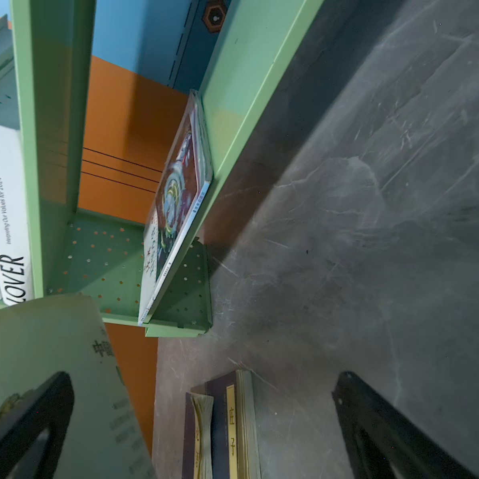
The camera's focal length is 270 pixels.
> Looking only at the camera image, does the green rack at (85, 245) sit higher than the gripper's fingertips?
Yes
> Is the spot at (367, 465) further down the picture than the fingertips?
Yes
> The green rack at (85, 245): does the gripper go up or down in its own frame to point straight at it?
Down
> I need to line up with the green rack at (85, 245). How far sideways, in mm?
Left 213mm
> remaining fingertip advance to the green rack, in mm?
353mm
